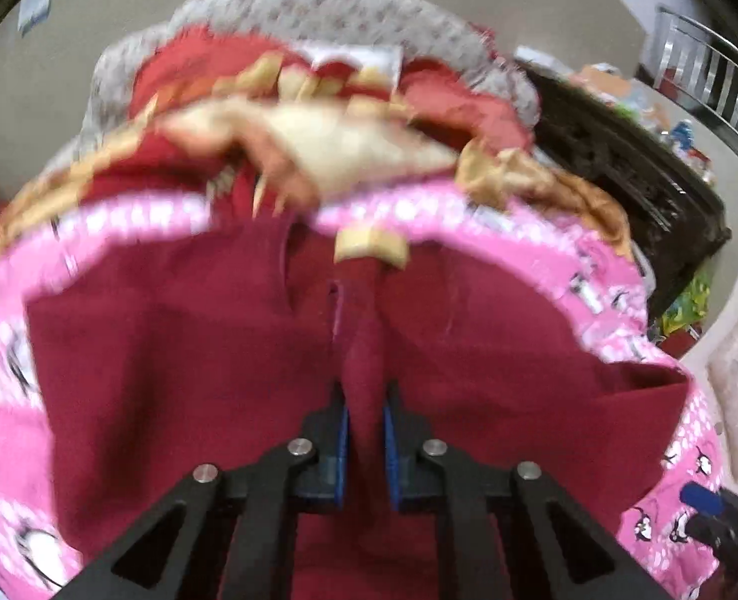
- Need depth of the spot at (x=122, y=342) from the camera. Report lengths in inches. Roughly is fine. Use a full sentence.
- The z-distance from the camera to the spot at (x=122, y=342) is 4in.
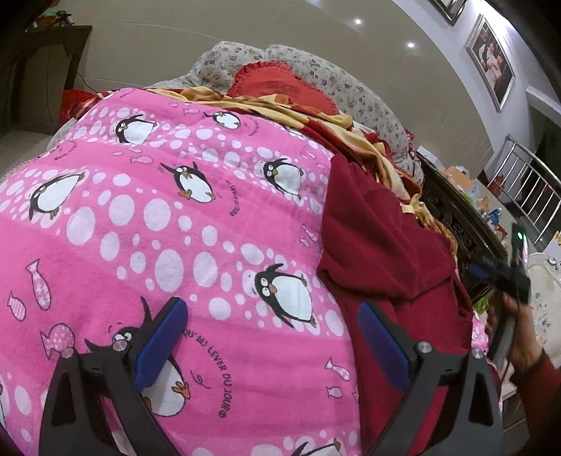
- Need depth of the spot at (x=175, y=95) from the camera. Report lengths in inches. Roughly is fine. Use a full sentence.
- The z-distance from the camera to the spot at (x=175, y=95) is 11in.
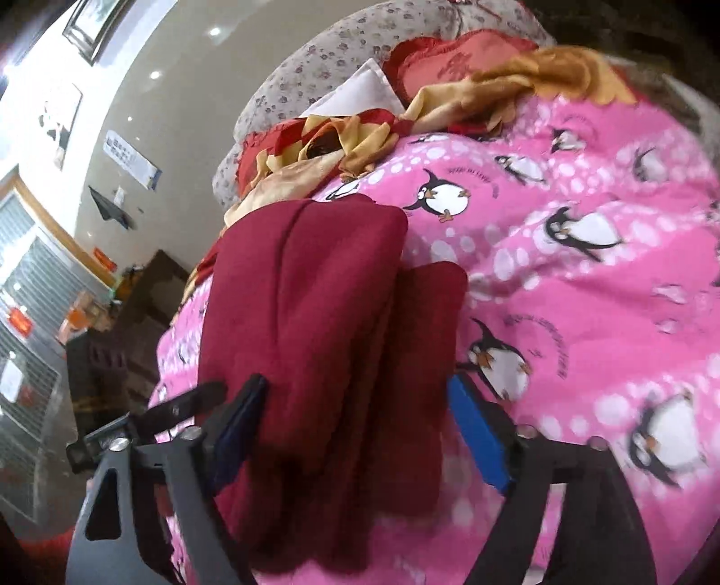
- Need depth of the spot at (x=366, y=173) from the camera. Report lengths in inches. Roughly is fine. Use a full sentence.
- The z-distance from the camera to the spot at (x=366, y=173) is 11in.
